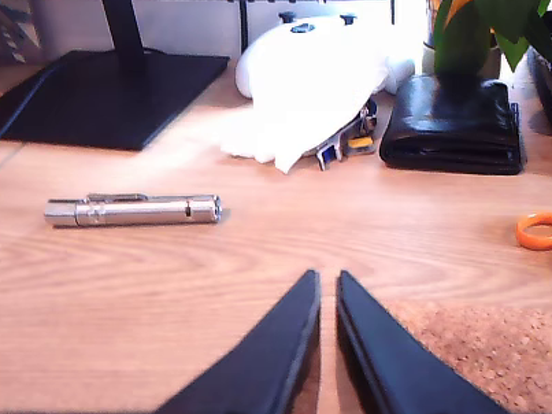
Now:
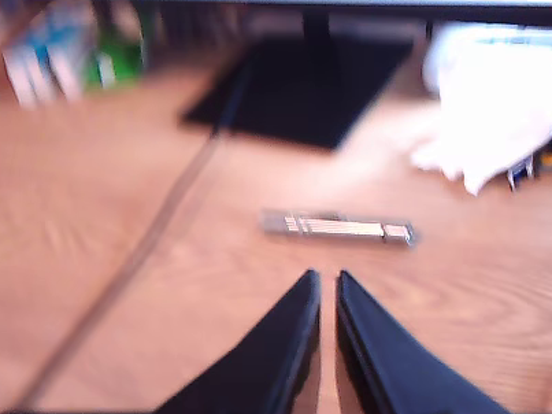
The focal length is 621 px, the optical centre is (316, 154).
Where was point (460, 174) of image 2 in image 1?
[271, 158]
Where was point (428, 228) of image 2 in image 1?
[237, 205]
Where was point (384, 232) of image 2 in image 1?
[189, 208]
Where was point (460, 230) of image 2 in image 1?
[271, 203]
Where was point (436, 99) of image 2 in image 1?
[249, 101]
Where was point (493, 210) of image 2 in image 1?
[303, 186]
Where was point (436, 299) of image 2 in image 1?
[244, 263]
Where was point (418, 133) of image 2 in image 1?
[230, 129]
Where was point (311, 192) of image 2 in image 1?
[111, 183]
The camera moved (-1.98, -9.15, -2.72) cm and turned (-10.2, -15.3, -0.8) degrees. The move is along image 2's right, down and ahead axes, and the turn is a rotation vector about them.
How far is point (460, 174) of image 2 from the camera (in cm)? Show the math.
In image 1: (271, 158)
Lens distortion: small
With the camera's turn undone = (271, 158) rotated by (10.2, 15.3, 0.8) degrees = (440, 45)
Shift in y = 45 - 174 = -129 px
Pixels from centre = 45 - 154 = -109 px
Depth = (focal length · move down - pixels from centre · move ahead) / shift = (621 · (-9.15) - (-109) · (-2.72)) / (-129) = (-5682.15 - 296.48) / (-129) = -5978.63 / (-129) = 46.3 cm
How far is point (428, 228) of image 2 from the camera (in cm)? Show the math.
In image 1: (237, 205)
Lens distortion: small
With the camera's turn undone = (237, 205) rotated by (10.2, 15.3, 0.8) degrees = (404, 94)
Shift in y = 94 - 228 = -134 px
Pixels from centre = 94 - 154 = -60 px
Depth = (focal length · move down - pixels from centre · move ahead) / shift = (621 · (-9.15) - (-60) · (-2.72)) / (-134) = (-5682.15 - 163.2) / (-134) = -5845.35 / (-134) = 43.6 cm
